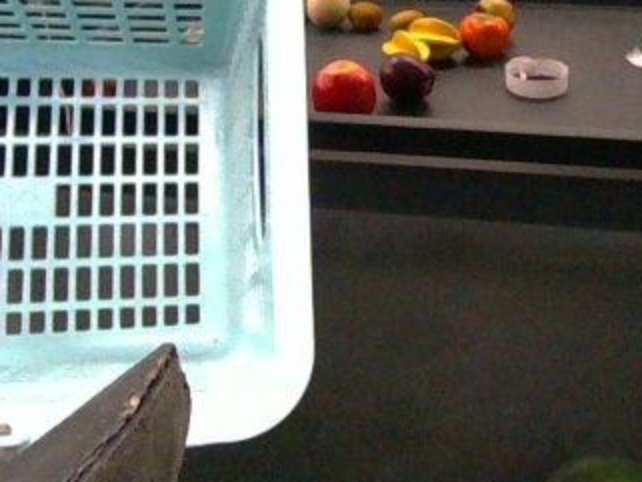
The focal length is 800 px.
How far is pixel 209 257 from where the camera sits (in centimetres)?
53.4

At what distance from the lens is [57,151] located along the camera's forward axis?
1.772 ft

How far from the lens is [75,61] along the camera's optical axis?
52.4cm

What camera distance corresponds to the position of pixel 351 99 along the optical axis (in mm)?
1146

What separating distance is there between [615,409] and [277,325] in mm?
441

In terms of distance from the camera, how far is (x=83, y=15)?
18.64 inches

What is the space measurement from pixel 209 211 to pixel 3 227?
12.5 cm

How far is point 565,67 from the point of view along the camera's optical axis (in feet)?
3.982

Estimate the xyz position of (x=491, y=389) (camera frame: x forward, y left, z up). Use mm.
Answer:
(696, -150, -130)

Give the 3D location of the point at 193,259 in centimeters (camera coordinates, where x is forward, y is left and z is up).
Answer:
(53.6, 8.1, -1.1)

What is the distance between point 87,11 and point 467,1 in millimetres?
1249

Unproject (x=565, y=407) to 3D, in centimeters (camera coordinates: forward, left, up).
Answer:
(67.0, -20.9, -14.2)

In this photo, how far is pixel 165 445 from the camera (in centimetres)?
9.6

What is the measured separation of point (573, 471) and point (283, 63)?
0.381 meters

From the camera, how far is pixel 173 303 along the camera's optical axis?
1.727 feet

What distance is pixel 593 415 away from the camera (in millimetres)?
657
